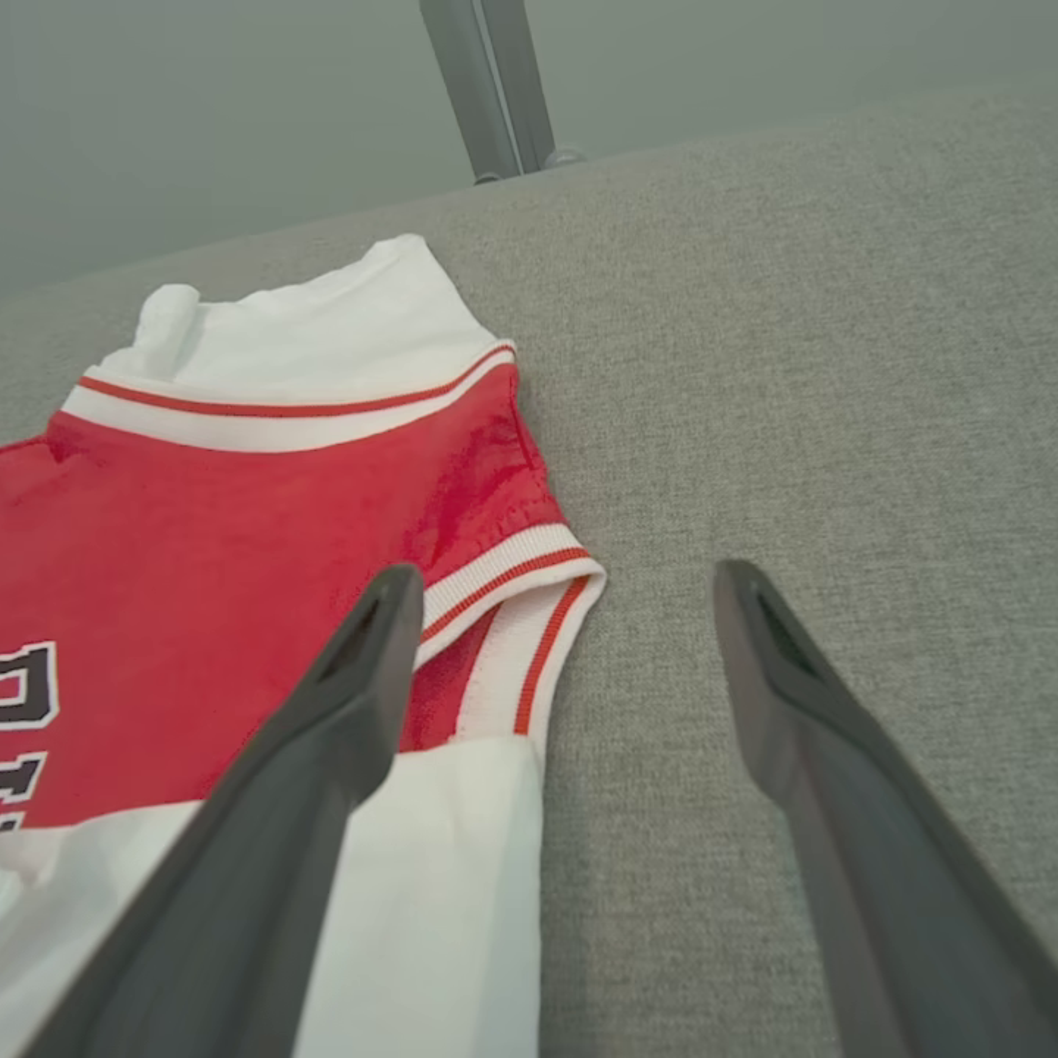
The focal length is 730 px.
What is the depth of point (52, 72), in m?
0.563
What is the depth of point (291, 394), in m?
0.224
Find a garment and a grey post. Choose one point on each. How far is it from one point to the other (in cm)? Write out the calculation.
Garment: at (188, 516), depth ≈ 21.2 cm
Grey post: at (490, 80), depth ≈ 56.4 cm
Difference in the image plane ≈ 35.4 cm
Depth difference = 56.4 − 21.2 = 35.2 cm
Total distance = √(difference in the image plane² + depth difference²) = √(35.4² + 35.2²) = 49.9 cm
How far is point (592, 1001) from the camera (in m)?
0.131
